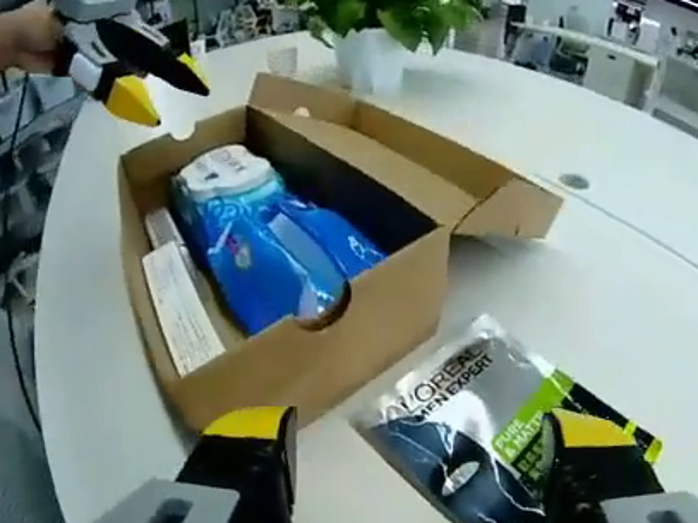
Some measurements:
Question: Give the depth of pixel (266,273) relative to the camera.
Answer: 21.1 cm

Question: Is pixel (534,62) more remote from the camera than pixel (695,369)?
Answer: yes

Question: What distance separates pixel (407,307) from pixel (266,273)?
Answer: 8.4 cm

Question: Where along the depth axis is pixel (378,146), counting from the camera?
Answer: 39.4 cm

Question: Which one's nearer, pixel (427,218) or pixel (300,40)?
Answer: pixel (427,218)

Question: Estimate how far from the lens pixel (407,307) is.
Answer: 19.0 cm

